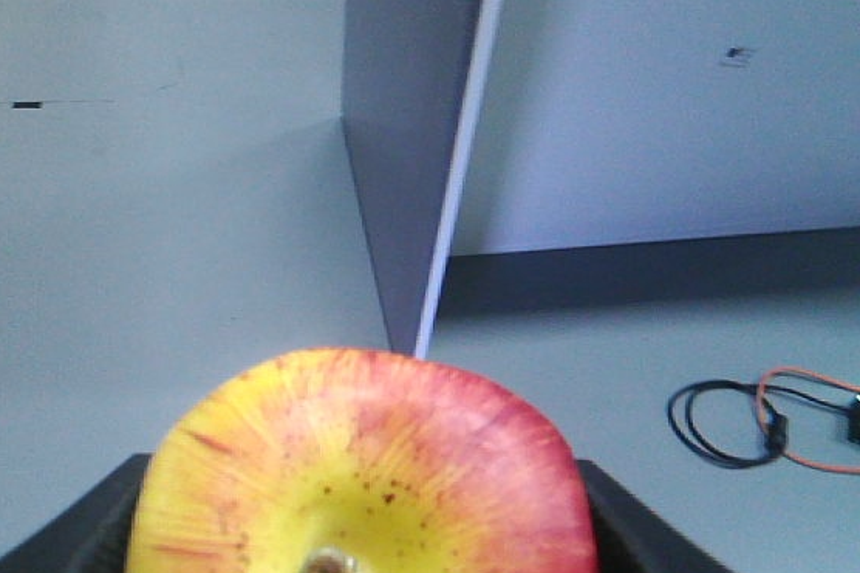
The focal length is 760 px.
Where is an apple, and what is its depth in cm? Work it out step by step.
Position in the image: (361, 539)
Opposite edges: (132, 532), (591, 532)
Span in pixels = 591 - 132 = 459 px
True span ~ 5.8 cm
Depth = focal length * true span / span in pixels = 760 * 5.8 / 459 = 9.6 cm
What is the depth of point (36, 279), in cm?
146.2
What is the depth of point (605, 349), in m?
1.453
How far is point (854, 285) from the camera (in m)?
1.604
